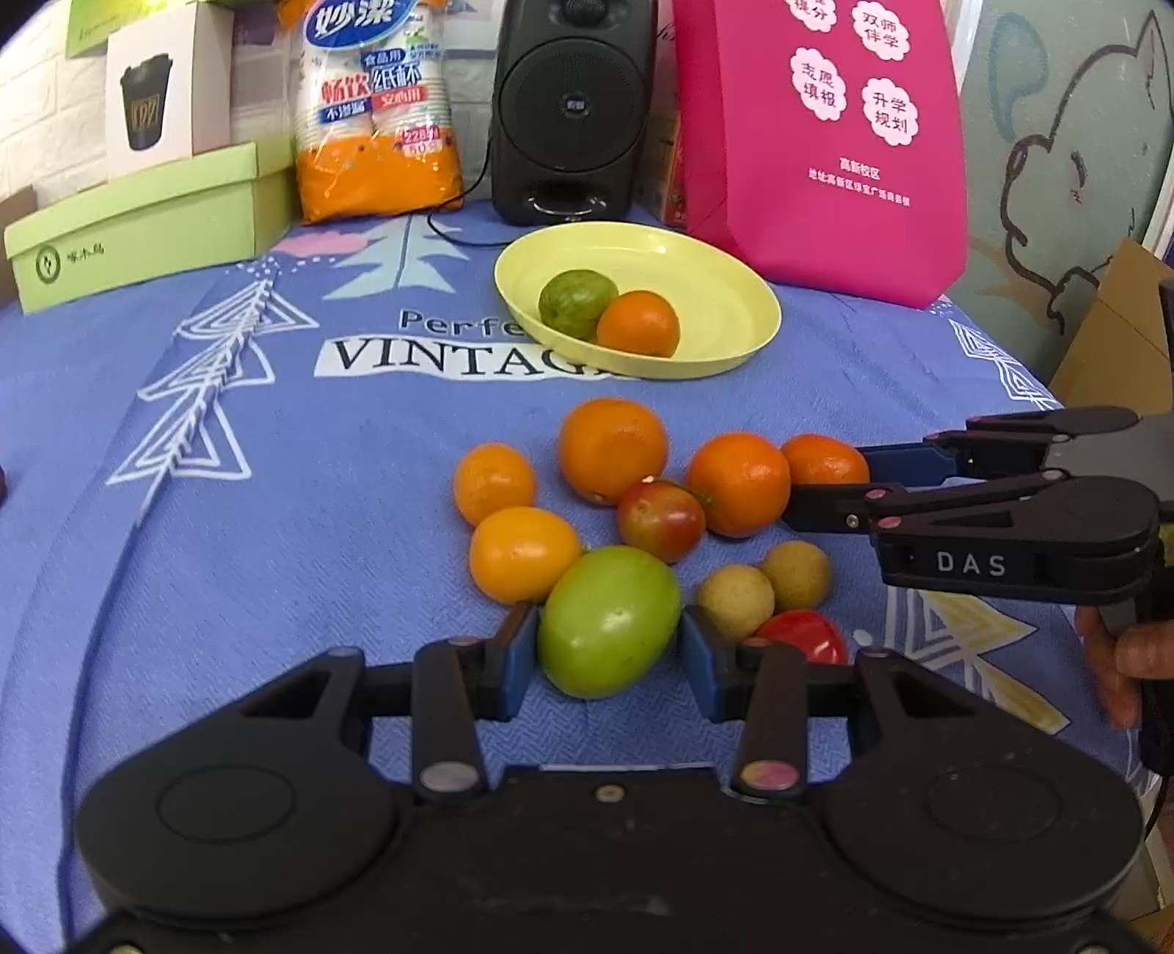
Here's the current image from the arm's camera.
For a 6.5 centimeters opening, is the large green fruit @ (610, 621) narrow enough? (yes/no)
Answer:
yes
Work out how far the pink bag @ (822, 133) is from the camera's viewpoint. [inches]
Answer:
approximately 14.5 inches
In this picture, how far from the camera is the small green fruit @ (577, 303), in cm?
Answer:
approximately 28.2 centimeters
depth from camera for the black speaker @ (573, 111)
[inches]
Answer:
approximately 14.2 inches
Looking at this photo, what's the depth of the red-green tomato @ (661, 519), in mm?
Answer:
approximately 185 millimeters
